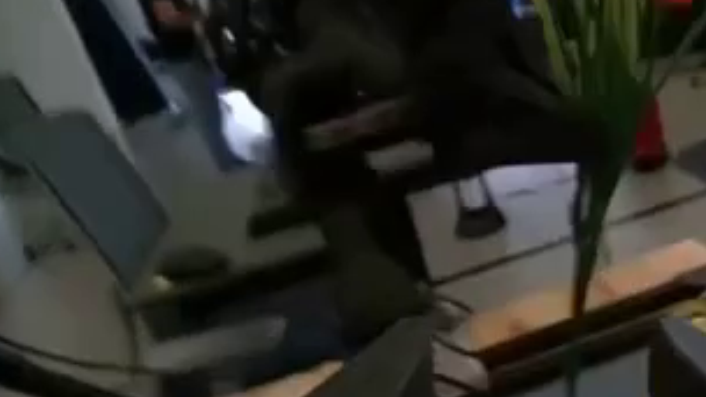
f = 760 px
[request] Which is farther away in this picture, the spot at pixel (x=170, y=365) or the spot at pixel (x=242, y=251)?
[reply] The spot at pixel (x=170, y=365)
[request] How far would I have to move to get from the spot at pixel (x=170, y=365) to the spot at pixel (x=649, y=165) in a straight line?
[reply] 266.5 centimetres
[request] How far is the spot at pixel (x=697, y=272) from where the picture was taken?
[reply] 80.5 centimetres
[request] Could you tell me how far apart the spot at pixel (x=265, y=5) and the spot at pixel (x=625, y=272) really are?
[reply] 62.9 centimetres
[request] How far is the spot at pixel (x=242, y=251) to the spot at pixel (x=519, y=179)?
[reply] 264.2 centimetres
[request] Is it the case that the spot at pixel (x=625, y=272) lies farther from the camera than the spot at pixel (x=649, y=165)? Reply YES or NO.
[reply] NO
